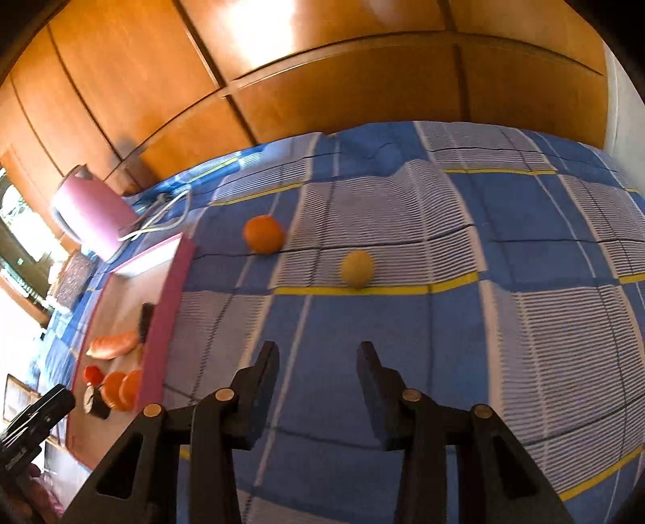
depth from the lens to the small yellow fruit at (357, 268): 18.0 centimetres
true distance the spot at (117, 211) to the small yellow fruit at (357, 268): 55.4 centimetres
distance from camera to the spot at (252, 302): 21.6 centimetres
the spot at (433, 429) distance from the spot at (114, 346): 31.9 centimetres
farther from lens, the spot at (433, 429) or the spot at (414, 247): the spot at (414, 247)
